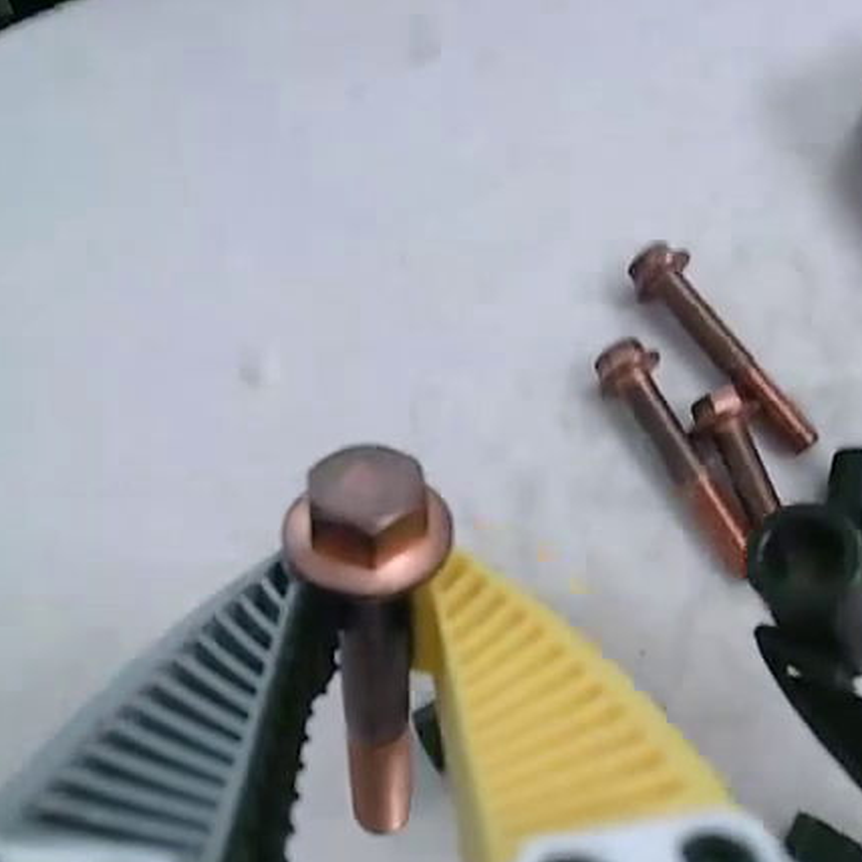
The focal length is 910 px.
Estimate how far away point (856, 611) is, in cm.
14.6
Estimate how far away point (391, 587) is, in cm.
11.4
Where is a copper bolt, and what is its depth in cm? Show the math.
Position in the image: (625, 365)
Edges: (616, 346), (733, 573)
Apparent size = √((733 - 616)² + (573 - 346)²) = 255 px
Actual size ≈ 7.7 cm
Depth = focal length · actual size / apparent size = 910 · 7.7 / 255 = 27.5 cm
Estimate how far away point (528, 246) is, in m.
0.33
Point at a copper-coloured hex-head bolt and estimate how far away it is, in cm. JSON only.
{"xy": [365, 532], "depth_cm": 10.7}
